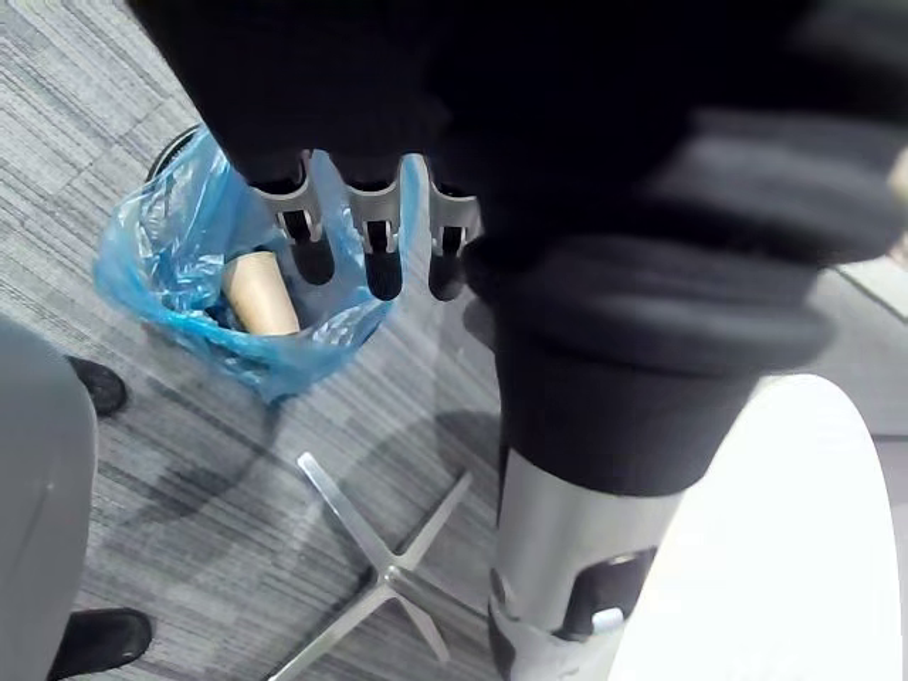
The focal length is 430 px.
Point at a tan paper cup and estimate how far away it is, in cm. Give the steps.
Position in the image: (263, 291)
Edge pixels: (232, 307), (285, 288)
Apparent size = √((285 - 232)² + (307 - 288)²) = 56 px
True size ≈ 6.4 cm
Depth = focal length · true size / apparent size = 430 · 6.4 / 56 = 49.1 cm
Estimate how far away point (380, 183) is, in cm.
11.6
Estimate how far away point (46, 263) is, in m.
0.46
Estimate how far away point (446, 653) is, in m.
0.74
